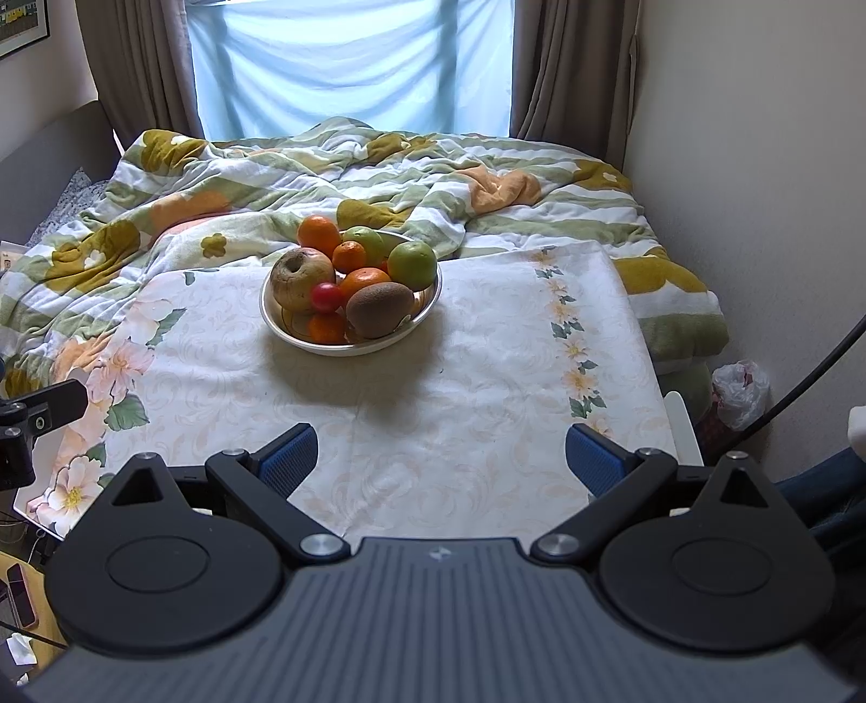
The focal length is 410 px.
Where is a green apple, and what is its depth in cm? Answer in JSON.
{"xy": [413, 264], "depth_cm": 39.6}
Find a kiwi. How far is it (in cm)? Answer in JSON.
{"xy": [380, 308], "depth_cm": 34.7}
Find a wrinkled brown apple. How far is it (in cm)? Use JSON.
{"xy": [301, 278], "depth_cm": 37.7}
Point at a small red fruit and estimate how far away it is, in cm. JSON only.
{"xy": [326, 297], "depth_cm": 36.9}
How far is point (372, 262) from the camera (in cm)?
44.8
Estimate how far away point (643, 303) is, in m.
0.596
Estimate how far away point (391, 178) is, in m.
1.044
